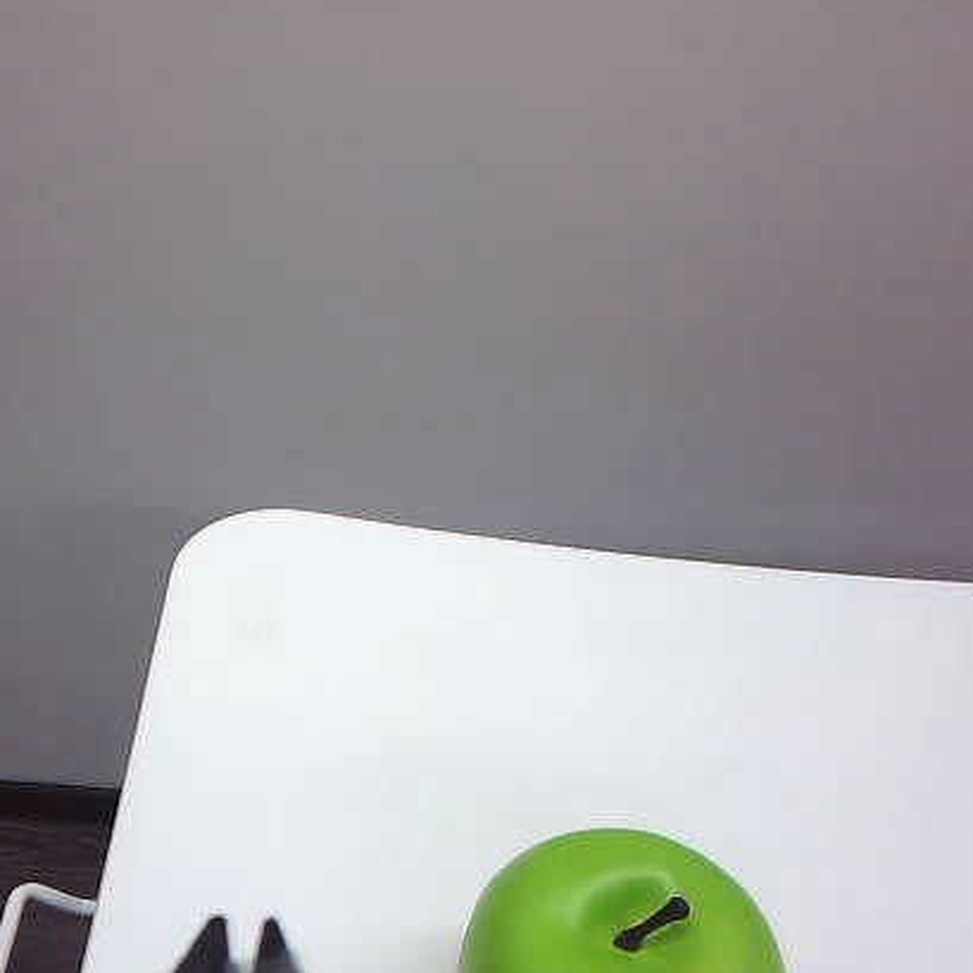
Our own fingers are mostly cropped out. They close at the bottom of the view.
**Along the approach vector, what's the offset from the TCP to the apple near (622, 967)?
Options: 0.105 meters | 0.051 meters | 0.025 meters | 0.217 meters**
0.105 meters

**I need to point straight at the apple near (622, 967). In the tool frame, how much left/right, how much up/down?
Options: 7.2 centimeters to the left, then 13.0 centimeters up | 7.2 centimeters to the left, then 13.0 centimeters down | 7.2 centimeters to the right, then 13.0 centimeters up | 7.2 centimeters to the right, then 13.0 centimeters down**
7.2 centimeters to the right, then 13.0 centimeters down

